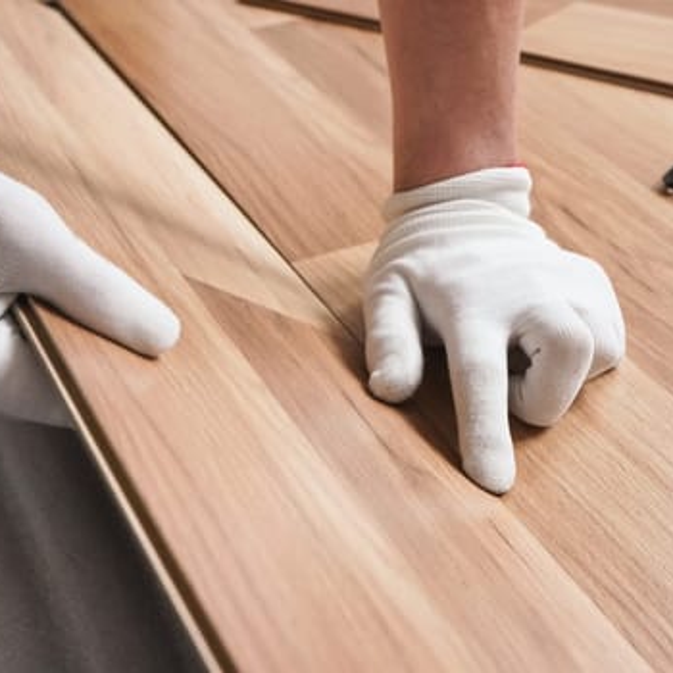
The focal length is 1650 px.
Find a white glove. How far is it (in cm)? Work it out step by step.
Location: (487, 310)
Edges: (425, 187), (541, 422)
Apparent span = √((541 - 425)² + (422 - 187)²) = 262 px
Real span ≈ 13.1 cm
Distance = focal length × real span / apparent span = 1650 × 13.1 / 262 = 82.5 cm
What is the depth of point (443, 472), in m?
0.793
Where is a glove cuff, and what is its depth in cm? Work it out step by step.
Location: (468, 189)
Edges: (383, 204), (531, 183)
Apparent span = √((531 - 383)² + (204 - 183)²) = 149 px
Real span ≈ 7.9 cm
Distance = focal length × real span / apparent span = 1650 × 7.9 / 149 = 87.5 cm
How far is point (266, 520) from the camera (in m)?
0.741
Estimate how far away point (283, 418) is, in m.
0.803
